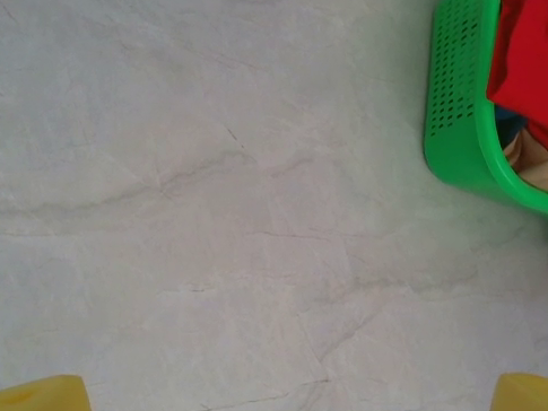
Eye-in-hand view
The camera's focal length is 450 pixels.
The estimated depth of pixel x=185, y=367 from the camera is 29 cm.
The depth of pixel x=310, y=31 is 38 cm.
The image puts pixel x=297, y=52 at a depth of 37 cm.
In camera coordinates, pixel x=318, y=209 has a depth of 35 cm.
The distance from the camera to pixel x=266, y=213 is 33 cm.
